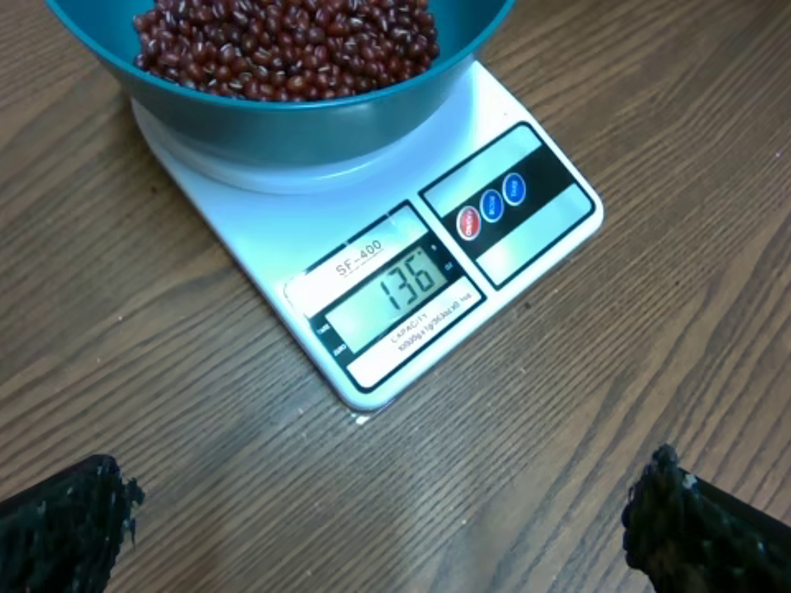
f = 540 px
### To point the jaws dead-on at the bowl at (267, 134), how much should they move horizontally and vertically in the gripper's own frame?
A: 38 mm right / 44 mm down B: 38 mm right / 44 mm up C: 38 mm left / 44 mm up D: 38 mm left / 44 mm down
C

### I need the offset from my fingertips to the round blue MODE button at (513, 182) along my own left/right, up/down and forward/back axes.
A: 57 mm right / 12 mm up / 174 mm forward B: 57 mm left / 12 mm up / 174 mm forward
A

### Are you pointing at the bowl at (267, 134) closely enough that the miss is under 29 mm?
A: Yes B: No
B

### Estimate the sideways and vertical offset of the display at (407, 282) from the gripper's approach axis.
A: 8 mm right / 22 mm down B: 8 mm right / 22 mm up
A

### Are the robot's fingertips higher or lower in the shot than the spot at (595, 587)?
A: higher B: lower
A

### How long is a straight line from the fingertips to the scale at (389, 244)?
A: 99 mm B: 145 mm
B

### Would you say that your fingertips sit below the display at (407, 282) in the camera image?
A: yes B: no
A

